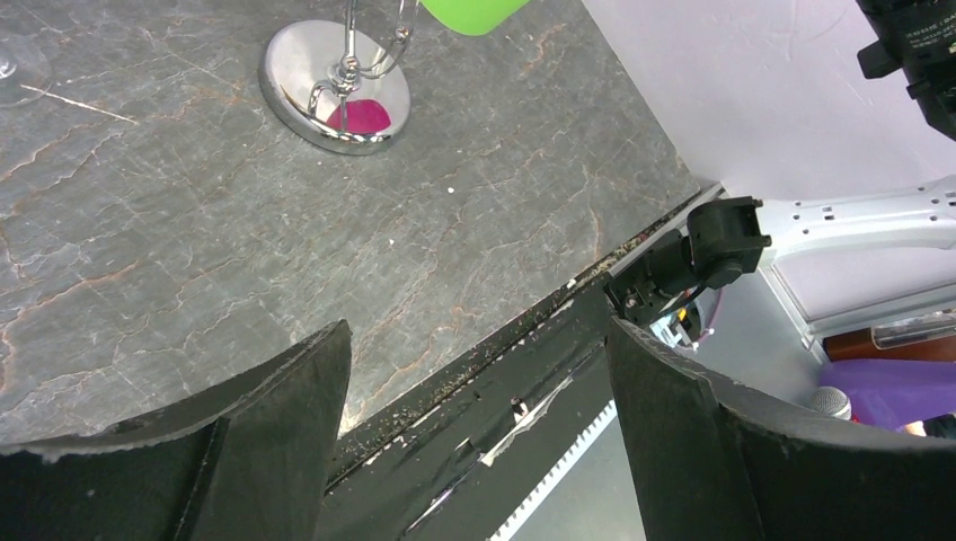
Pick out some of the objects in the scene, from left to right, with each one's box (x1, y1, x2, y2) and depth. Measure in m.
chrome metal stand: [259, 0, 418, 156]; 0.459 m
purple cloth: [820, 360, 956, 431]; 0.701 m

